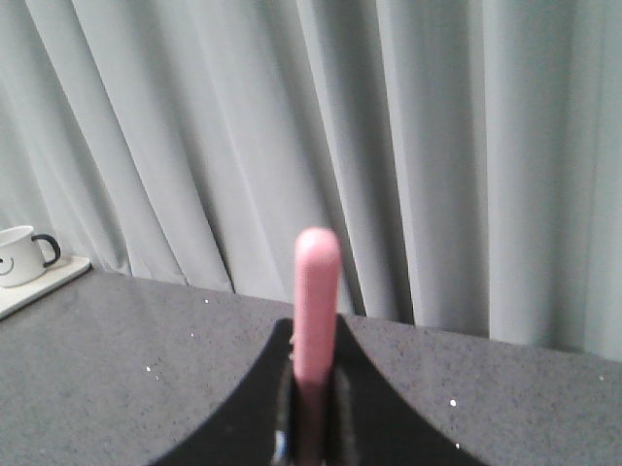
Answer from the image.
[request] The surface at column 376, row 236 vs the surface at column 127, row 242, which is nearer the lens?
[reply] the surface at column 376, row 236
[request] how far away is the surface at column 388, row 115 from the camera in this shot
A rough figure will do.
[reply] approx. 49 cm
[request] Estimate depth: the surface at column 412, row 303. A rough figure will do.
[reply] approx. 57 cm
